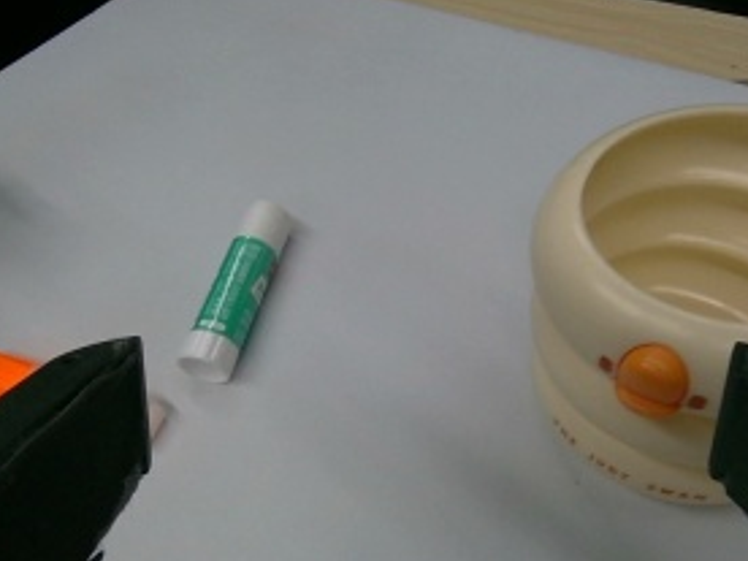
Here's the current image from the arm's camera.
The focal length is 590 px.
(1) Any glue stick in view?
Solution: yes
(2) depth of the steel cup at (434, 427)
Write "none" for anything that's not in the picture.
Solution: none
